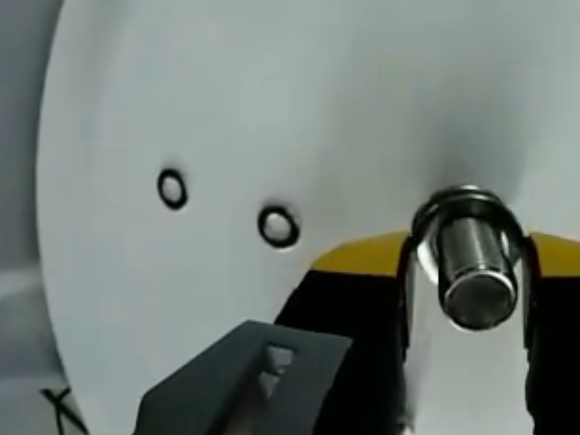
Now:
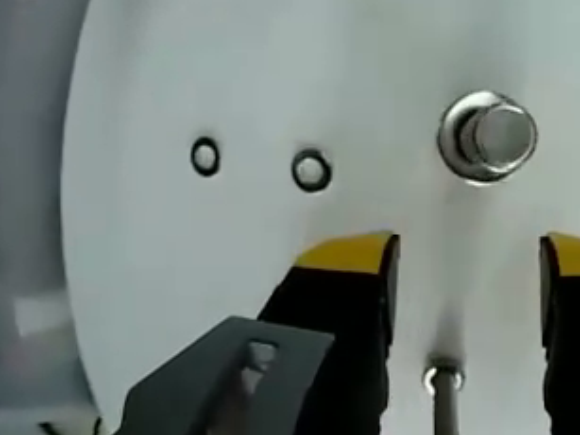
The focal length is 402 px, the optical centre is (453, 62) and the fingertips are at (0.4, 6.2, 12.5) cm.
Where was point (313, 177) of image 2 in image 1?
[281, 234]
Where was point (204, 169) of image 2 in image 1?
[172, 201]
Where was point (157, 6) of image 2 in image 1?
[129, 16]
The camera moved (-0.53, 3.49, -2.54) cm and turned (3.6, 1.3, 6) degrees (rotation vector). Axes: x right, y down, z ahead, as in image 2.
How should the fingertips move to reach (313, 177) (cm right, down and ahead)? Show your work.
In image 1: (281, 234)
Lens distortion: too large to triangulate
Depth ≈ 16.1 cm
Right of the camera ≈ -6.0 cm
Down from the camera ≈ 5.0 cm
Offset = (right, down, depth) - fingertips = (-6.0, 5.0, 16.1) - (0.4, 6.2, 12.5) = (-6.4, -1.2, 3.6) cm
Between the fingers? no
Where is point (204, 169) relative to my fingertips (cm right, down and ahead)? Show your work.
In image 1: (172, 201)
Lens distortion: too large to triangulate
Depth ≈ 15.9 cm
Right of the camera ≈ -11.8 cm
Down from the camera ≈ 5.1 cm
Offset = (right, down, depth) - fingertips = (-11.8, 5.1, 15.9) - (0.4, 6.2, 12.5) = (-12.2, -1.1, 3.4) cm
Between the fingers? no
